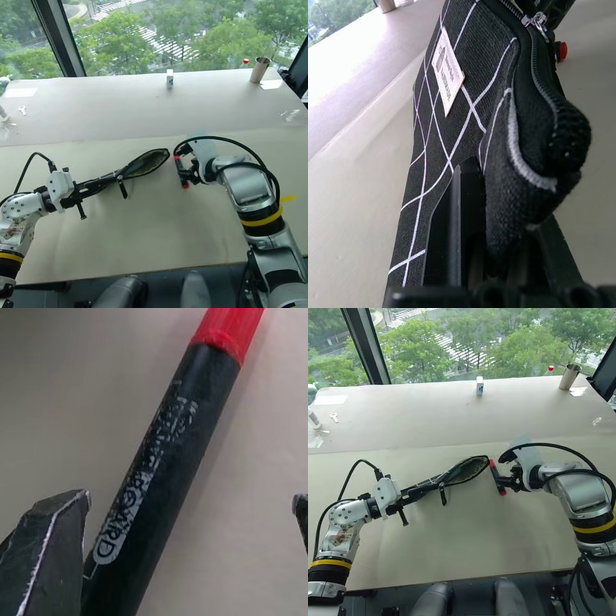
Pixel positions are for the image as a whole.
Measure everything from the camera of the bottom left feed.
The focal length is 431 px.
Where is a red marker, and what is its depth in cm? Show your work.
Position in the image: (165, 459)
Edge pixels: (136, 455), (192, 479)
Size in the image = sqrt((192 - 136)**2 + (479 - 455)**2) = 61 px
Physical size ~ 1.8 cm
Distance from the camera = focal length * physical size / size in the image = 431 * 1.8 / 61 = 12.7 cm
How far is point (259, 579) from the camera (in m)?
0.126
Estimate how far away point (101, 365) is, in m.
0.145
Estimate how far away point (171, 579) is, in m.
0.126
